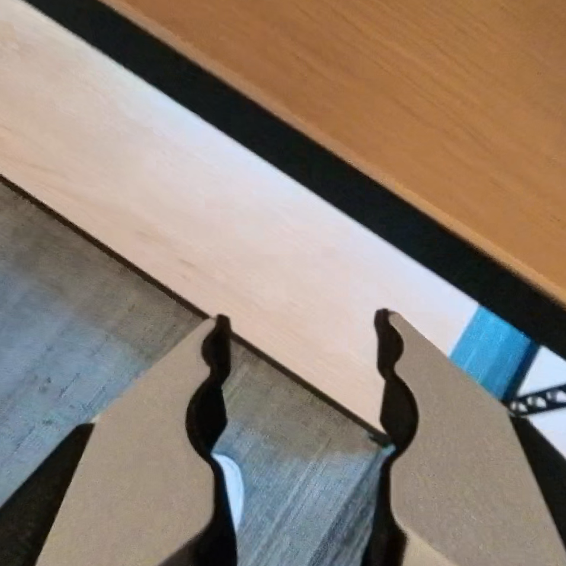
Find which of the spot at (395, 320) and the spot at (525, 10) lies farther from the camera.
1. the spot at (525, 10) 2. the spot at (395, 320)
1
Check whether the distance from the camera to the spot at (534, 497) exceeds 100 millimeters.
1. Yes 2. No
2
What's the 3D distance the spot at (439, 384) to the spot at (525, 10)?
1. 1065 millimeters 2. 378 millimeters 3. 634 millimeters
2
Which would the camera see as farther away: the spot at (429, 206) or the spot at (5, 89)?
1. the spot at (429, 206) 2. the spot at (5, 89)
2
What distance is there between the spot at (395, 320) and the spot at (101, 24)?
1. 343 millimeters 2. 724 millimeters 3. 162 millimeters
1
Give me the depth of the spot at (439, 384).
1. 144 millimeters 2. 98 millimeters
2
